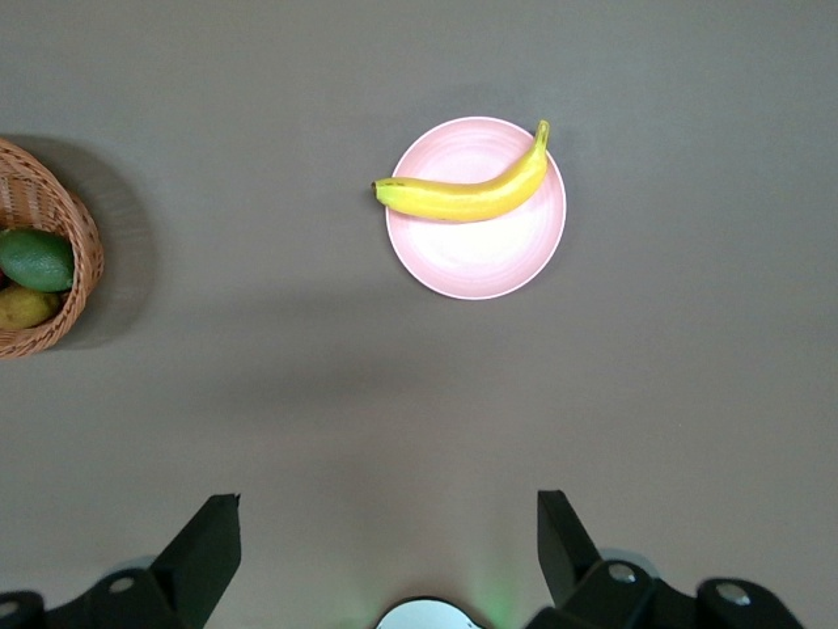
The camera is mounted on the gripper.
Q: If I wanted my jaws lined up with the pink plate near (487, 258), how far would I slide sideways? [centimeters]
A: right 9.0 cm
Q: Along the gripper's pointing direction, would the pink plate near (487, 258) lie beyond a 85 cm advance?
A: nope
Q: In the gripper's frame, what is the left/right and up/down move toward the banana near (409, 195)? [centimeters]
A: right 0.1 cm, up 14.2 cm
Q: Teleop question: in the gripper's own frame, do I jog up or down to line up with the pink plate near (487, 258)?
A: up
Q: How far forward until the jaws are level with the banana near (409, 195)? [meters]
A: 0.385 m
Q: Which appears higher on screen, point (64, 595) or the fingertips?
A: the fingertips
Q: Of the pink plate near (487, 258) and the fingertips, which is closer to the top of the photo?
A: the pink plate near (487, 258)
